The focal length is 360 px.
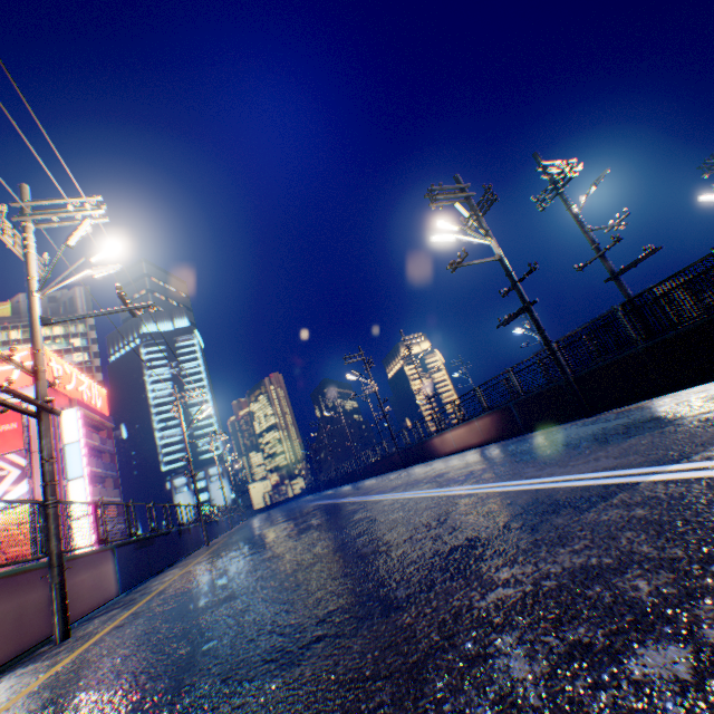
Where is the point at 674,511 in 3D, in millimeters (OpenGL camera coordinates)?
(1924, -937, -2164)

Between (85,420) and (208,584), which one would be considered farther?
(85,420)

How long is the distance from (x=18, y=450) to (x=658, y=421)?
4251cm

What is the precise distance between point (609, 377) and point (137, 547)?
15.6 m

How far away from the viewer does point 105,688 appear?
2.79 meters

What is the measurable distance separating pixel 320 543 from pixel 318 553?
2.85 feet

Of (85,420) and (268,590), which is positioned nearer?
(268,590)

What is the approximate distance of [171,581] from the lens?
862cm

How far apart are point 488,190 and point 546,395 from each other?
7604mm

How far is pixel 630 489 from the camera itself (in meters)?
2.87

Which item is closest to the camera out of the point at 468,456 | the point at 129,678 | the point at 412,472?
the point at 129,678

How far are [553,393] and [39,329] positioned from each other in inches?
575

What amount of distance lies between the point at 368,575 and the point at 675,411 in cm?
599

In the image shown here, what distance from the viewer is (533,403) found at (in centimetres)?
1347

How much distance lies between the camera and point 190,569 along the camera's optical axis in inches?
391

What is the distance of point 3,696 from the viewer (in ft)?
12.2

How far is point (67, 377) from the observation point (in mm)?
38156

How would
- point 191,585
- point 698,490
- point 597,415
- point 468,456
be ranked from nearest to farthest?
point 698,490 → point 191,585 → point 597,415 → point 468,456

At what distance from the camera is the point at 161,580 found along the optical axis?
9836 mm

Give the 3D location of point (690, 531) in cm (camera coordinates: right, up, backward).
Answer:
(173, -91, -186)

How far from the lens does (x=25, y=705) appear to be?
3131 mm

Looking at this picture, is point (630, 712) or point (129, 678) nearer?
point (630, 712)

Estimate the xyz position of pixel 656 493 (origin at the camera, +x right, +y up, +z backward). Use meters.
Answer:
(2.15, -0.98, -2.56)
